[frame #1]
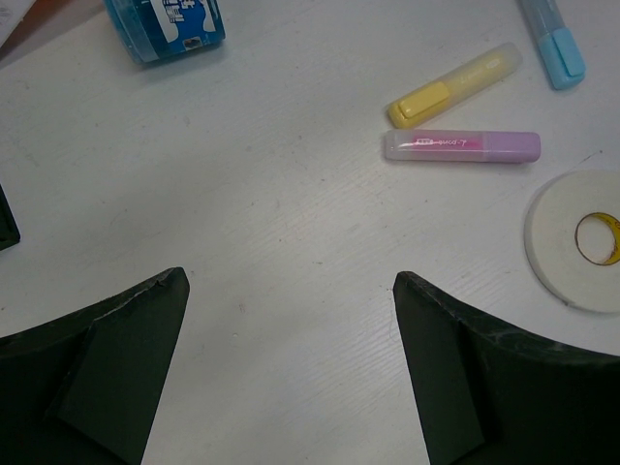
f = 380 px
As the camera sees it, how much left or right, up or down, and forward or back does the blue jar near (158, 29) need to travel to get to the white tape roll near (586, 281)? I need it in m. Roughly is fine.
right: 0.31, down: 0.17, forward: 0.03

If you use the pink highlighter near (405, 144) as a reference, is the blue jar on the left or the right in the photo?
left

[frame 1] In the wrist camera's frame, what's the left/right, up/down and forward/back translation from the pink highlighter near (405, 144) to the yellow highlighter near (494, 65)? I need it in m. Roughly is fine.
right: 0.07, up: 0.07, forward: 0.01

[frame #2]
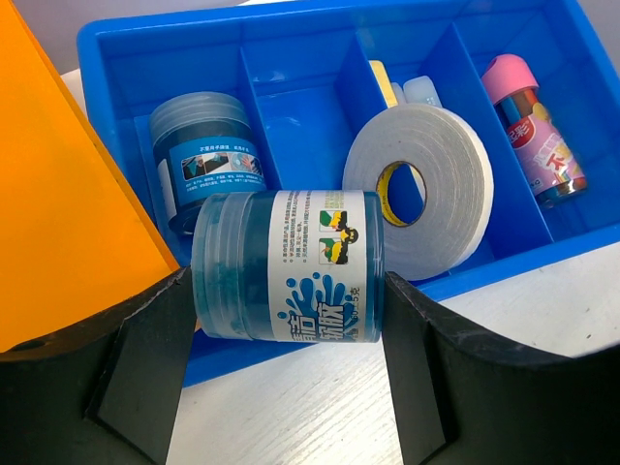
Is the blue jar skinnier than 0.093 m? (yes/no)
Yes

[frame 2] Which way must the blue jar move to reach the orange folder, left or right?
left

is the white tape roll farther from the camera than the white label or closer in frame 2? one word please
farther

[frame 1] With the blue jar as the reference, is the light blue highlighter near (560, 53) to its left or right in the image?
right

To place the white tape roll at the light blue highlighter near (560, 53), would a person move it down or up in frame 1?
up

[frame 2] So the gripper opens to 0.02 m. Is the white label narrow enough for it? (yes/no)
No

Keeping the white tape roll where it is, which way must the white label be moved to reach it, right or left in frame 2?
right

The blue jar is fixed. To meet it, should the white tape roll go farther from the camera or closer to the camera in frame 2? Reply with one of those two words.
closer

